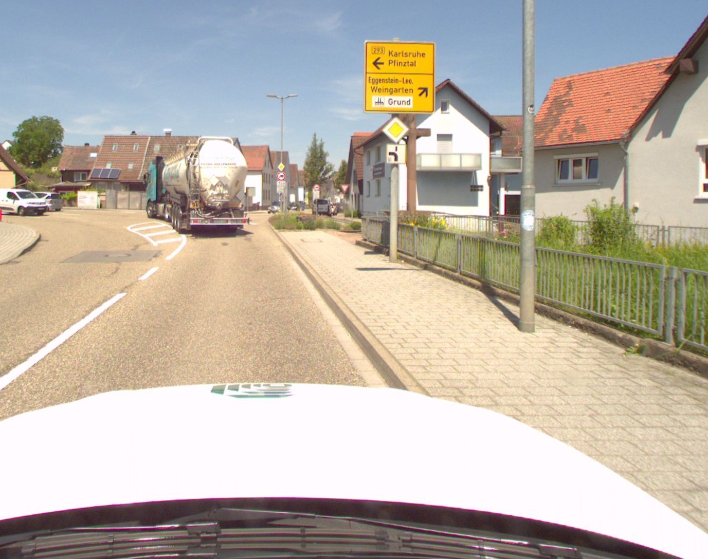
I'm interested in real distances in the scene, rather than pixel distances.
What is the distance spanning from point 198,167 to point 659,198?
1617 centimetres

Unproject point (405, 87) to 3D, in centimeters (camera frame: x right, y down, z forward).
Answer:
(105, -400, 1051)

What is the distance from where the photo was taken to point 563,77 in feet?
78.2

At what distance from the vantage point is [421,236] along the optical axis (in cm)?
1051

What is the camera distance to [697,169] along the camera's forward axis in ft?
61.9

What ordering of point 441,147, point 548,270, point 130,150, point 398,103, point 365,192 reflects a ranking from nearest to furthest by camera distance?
point 548,270
point 398,103
point 441,147
point 365,192
point 130,150

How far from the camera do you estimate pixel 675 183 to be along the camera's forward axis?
19336 mm

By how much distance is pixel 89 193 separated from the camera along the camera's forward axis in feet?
139

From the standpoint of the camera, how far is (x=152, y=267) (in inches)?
417

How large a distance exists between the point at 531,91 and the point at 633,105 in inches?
713

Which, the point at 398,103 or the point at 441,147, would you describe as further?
the point at 441,147

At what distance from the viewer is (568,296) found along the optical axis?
252 inches

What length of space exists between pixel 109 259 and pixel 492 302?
933 cm

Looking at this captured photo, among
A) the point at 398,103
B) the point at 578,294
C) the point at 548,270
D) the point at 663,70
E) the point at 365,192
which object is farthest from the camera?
the point at 365,192

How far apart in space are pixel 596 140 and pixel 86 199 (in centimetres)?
4016

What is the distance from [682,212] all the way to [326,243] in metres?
12.3

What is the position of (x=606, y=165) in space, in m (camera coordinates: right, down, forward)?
(9.16, -4.39, 20.80)

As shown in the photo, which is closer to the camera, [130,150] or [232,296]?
[232,296]

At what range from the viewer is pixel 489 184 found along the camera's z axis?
32.9 meters

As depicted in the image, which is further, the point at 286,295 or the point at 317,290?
the point at 317,290

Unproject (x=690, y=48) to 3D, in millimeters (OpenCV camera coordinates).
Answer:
(10556, -7483, 17811)

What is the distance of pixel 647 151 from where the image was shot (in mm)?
19786

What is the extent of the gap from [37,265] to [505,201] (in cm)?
2909
